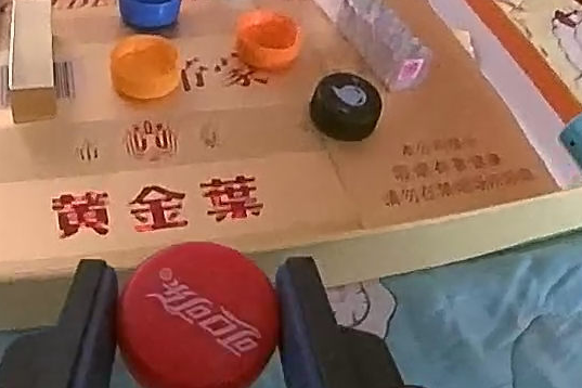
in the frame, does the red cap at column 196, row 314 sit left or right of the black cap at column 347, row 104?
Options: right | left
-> left
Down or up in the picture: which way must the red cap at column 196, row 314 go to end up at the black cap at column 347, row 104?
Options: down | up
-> up
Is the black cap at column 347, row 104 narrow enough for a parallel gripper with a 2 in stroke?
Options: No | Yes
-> Yes
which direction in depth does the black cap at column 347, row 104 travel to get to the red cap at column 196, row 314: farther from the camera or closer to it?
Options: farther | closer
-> closer
